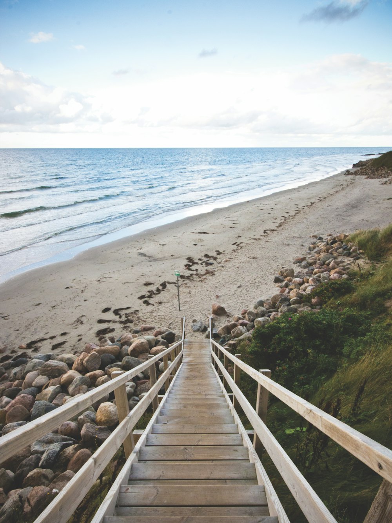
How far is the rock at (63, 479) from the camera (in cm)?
361.5
